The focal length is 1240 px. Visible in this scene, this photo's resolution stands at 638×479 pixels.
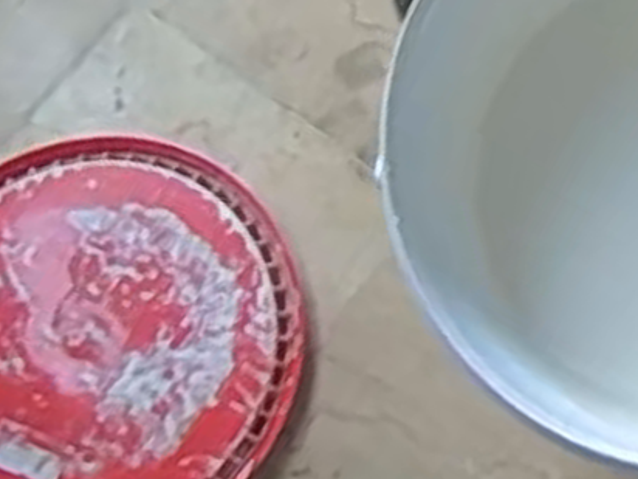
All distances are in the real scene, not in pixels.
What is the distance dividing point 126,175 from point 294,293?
158 millimetres

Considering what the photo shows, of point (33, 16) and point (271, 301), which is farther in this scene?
point (33, 16)

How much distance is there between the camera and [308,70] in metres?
0.998

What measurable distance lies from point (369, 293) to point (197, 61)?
237mm

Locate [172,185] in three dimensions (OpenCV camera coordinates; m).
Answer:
(-0.108, -0.041, 0.960)

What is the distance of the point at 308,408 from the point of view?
918 millimetres

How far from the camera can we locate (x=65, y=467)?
91.2 centimetres

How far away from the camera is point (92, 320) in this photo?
3.078 feet

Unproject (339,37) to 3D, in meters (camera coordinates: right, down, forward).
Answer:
(0.017, -0.162, 1.003)

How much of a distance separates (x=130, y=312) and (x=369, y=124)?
22.7cm

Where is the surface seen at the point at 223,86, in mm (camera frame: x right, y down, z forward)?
(-74, -122, 1003)

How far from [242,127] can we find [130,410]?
23.0cm

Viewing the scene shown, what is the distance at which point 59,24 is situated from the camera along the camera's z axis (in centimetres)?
103.2

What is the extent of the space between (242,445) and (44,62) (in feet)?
1.144

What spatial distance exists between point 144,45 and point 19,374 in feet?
0.905

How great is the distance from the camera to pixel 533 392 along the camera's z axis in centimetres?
58.4

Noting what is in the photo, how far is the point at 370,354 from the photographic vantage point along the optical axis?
0.928 meters

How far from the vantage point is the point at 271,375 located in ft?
3.018

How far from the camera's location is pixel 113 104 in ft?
3.317
